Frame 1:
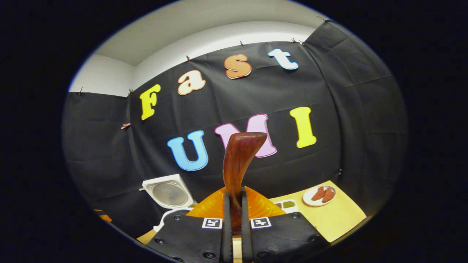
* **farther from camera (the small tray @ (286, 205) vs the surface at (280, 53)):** the surface at (280, 53)
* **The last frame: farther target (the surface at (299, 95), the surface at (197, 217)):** the surface at (299, 95)
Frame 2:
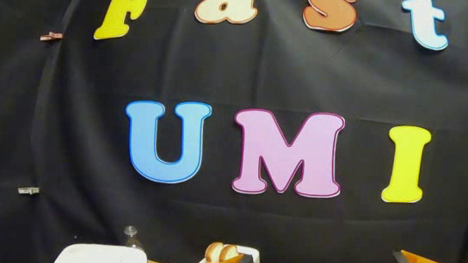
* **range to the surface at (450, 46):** 79cm
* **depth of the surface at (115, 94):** 98cm
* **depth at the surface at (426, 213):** 76cm
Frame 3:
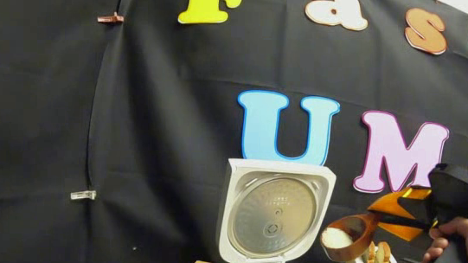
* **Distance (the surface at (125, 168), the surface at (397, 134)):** 96cm
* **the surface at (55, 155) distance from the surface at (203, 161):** 48cm
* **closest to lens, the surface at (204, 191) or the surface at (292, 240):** the surface at (292, 240)
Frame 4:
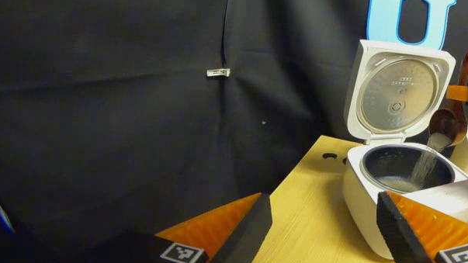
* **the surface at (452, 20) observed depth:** 50cm
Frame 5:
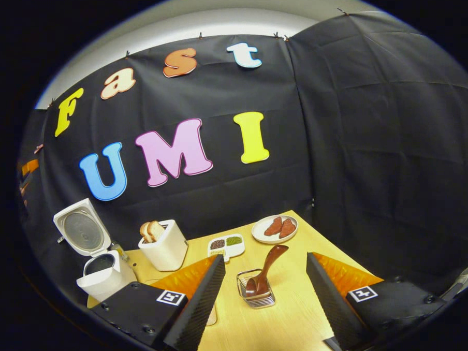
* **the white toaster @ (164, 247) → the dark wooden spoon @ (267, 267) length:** 40cm
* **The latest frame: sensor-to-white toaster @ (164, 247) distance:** 51cm
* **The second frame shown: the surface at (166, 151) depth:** 96cm
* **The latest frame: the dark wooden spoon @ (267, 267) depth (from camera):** 30cm
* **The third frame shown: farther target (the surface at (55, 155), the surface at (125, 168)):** the surface at (125, 168)
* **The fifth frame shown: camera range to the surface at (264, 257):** 49cm
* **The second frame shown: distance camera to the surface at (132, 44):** 99cm
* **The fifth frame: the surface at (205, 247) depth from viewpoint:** 65cm
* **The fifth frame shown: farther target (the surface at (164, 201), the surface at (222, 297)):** the surface at (164, 201)
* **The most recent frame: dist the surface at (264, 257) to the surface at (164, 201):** 59cm
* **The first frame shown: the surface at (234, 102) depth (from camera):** 77cm
